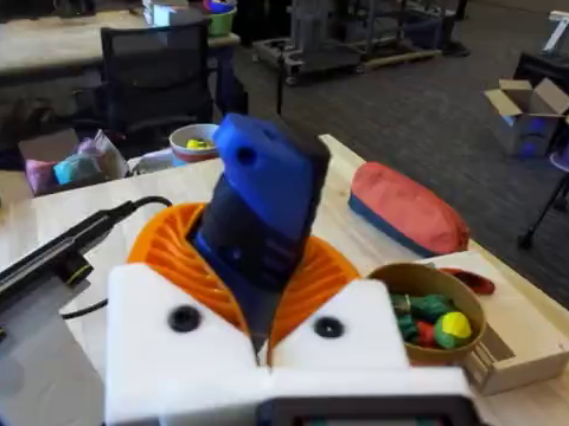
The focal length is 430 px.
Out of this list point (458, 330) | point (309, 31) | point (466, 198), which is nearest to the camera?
point (458, 330)

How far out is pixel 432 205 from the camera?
0.701 metres

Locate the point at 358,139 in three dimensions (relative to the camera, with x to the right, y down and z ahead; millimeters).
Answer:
(534, -539, 3177)

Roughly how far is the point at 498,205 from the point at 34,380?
2687 mm

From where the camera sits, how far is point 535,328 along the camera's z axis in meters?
0.553

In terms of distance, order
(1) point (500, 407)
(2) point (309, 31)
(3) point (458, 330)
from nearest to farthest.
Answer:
1. (3) point (458, 330)
2. (1) point (500, 407)
3. (2) point (309, 31)

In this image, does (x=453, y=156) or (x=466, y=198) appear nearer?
(x=466, y=198)

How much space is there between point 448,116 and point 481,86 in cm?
83.4

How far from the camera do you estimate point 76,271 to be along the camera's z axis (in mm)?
265

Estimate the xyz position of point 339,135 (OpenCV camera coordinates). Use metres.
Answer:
(0.403, -0.574, 3.222)

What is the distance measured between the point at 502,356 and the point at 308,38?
13.241 ft

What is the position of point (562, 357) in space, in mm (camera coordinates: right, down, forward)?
(326, 171, 533)

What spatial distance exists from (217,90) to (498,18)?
568.9 cm

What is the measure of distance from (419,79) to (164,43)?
2990 millimetres

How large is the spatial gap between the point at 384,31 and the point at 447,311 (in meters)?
4.815

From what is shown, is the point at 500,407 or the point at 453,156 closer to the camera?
the point at 500,407

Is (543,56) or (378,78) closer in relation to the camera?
(543,56)

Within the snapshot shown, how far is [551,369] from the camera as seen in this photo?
54.3 centimetres

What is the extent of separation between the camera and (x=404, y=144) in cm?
312.7

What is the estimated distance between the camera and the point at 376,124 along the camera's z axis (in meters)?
3.371

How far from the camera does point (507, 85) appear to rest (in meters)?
3.158

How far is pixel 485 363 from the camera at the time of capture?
521mm

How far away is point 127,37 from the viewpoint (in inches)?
70.74
